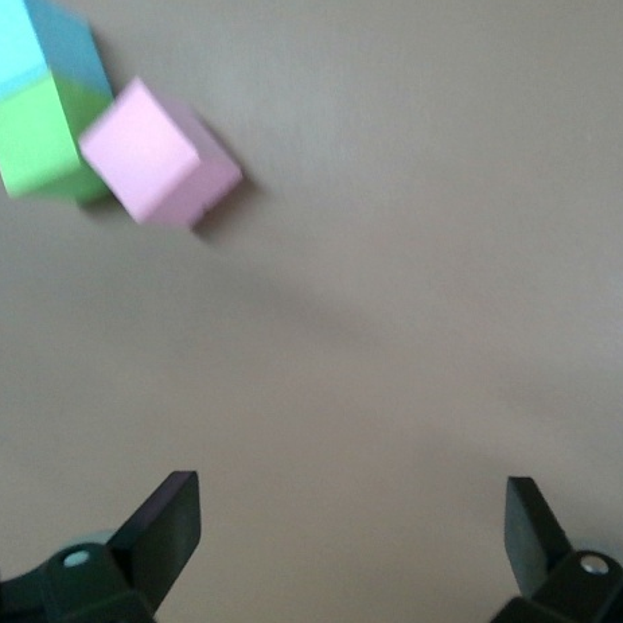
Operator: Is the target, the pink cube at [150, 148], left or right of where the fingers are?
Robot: I'm going with left.
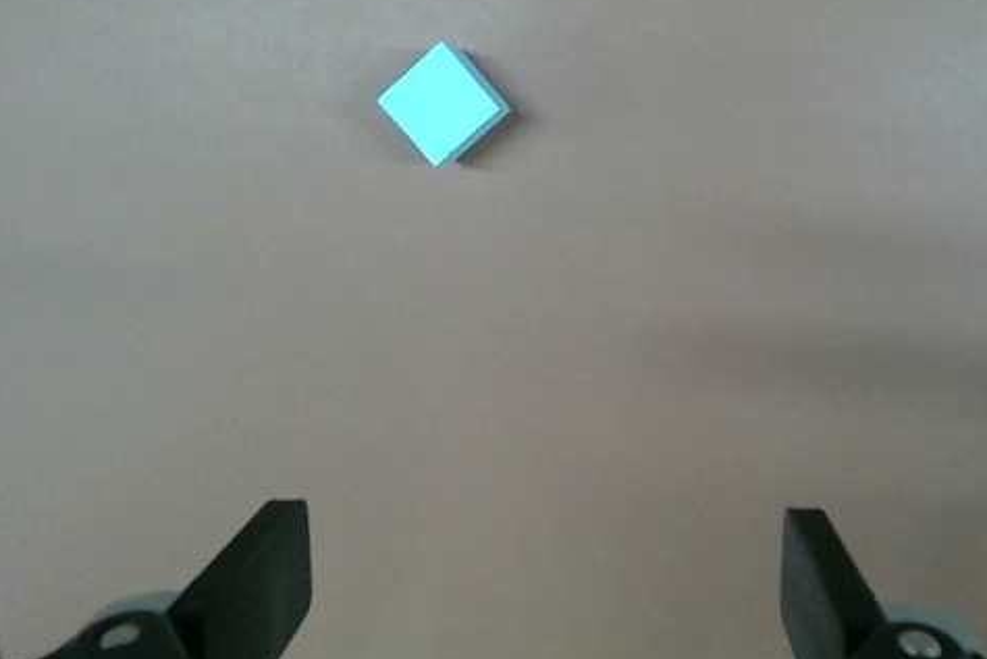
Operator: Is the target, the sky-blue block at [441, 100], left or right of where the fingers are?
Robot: I'm going with left.
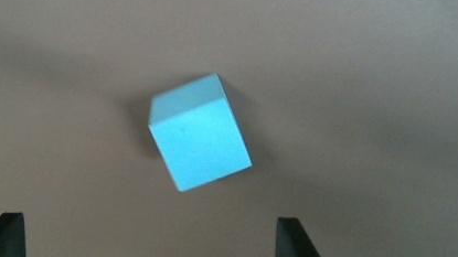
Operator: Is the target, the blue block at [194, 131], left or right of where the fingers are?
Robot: I'm going with right.
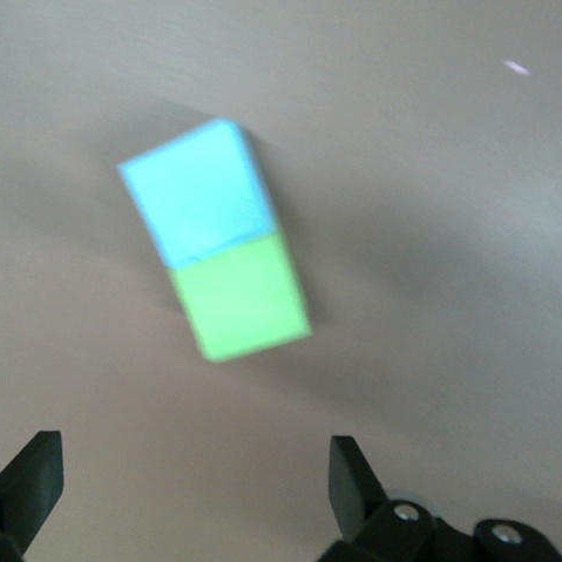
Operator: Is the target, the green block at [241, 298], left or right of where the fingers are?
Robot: I'm going with right.
